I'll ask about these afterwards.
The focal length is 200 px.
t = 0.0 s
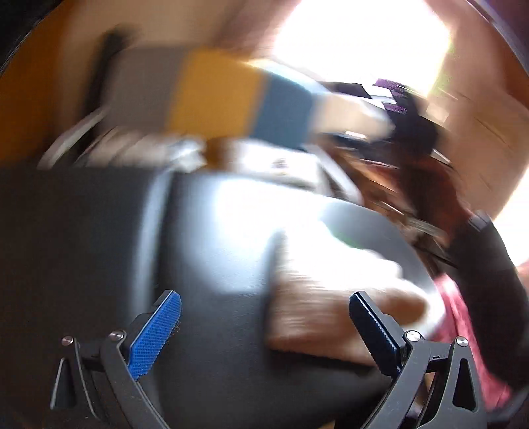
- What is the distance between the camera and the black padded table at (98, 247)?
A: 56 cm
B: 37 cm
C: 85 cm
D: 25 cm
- D
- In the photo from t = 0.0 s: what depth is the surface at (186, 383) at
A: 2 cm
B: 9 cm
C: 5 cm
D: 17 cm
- D
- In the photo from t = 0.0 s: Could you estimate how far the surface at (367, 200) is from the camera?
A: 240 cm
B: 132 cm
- B
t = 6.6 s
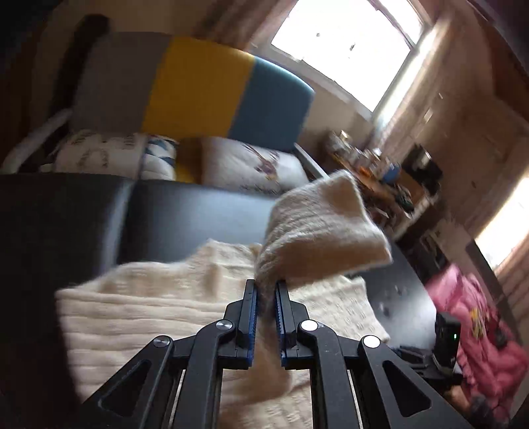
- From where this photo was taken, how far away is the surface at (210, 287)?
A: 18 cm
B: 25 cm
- B
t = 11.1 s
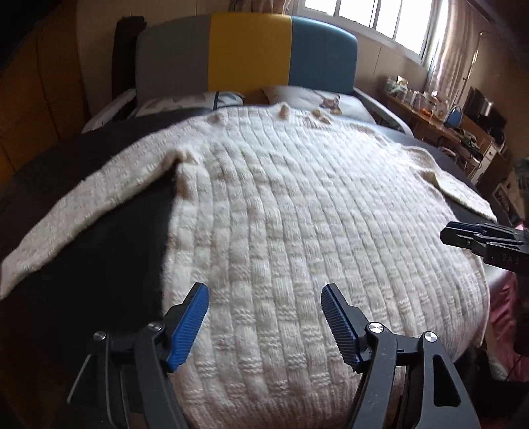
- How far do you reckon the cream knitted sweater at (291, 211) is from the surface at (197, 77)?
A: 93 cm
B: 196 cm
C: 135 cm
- A
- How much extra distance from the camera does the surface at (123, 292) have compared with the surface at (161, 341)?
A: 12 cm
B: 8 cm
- B
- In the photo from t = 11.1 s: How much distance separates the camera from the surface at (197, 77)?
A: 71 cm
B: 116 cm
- A
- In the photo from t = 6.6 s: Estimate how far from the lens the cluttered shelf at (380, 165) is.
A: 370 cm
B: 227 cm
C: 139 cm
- C
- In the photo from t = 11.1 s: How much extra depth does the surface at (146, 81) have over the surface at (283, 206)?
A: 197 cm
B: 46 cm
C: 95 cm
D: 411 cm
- B
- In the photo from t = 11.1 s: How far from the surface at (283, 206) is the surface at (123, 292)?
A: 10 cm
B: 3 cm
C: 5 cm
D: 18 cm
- D
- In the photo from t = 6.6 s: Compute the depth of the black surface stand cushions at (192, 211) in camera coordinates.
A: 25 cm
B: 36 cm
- B
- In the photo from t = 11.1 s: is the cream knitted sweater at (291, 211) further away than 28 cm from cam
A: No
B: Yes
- A
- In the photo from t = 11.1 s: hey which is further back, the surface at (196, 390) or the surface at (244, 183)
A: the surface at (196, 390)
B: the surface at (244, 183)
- B
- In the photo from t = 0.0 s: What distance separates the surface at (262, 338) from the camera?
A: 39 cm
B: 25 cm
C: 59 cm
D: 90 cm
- B
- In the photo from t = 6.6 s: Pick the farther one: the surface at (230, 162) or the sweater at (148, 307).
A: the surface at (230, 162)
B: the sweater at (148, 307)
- A
